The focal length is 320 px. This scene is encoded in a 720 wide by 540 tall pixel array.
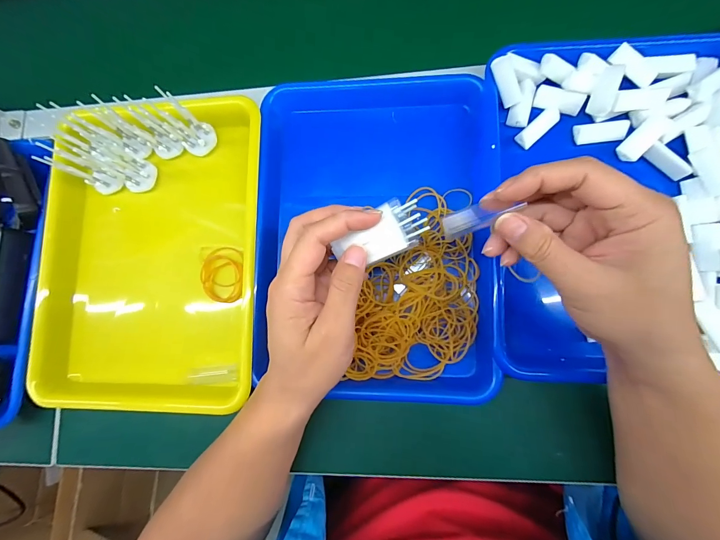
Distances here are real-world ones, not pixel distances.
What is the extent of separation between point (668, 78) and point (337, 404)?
47.2 cm

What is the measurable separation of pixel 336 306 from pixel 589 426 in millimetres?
277

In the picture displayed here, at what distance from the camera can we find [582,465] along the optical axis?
1.009 feet

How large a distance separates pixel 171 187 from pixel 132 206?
0.056 m

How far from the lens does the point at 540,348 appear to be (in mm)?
323

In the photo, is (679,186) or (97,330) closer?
(679,186)

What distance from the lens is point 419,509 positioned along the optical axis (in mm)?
348

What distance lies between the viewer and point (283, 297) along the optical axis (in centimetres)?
22.6

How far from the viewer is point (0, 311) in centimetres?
35.3

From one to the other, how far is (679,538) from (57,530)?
98.9 centimetres

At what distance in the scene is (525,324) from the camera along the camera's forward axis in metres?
0.334

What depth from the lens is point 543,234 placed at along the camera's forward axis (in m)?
0.208

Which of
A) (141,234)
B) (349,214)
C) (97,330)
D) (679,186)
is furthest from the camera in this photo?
(141,234)

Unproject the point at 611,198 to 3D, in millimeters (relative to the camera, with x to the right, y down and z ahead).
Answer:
(147, -42, 190)

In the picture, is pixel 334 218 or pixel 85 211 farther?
pixel 85 211

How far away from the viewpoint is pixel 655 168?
0.321m

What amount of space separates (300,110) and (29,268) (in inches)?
13.95

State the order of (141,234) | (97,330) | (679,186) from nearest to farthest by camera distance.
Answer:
(679,186)
(97,330)
(141,234)

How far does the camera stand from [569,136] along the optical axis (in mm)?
338

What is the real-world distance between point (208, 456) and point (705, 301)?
0.475 metres

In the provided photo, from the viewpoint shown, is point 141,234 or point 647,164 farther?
point 141,234

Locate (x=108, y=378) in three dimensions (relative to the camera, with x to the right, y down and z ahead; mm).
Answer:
(-316, 136, 408)

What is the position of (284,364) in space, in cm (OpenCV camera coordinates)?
(-5.4, 6.7, 23.3)
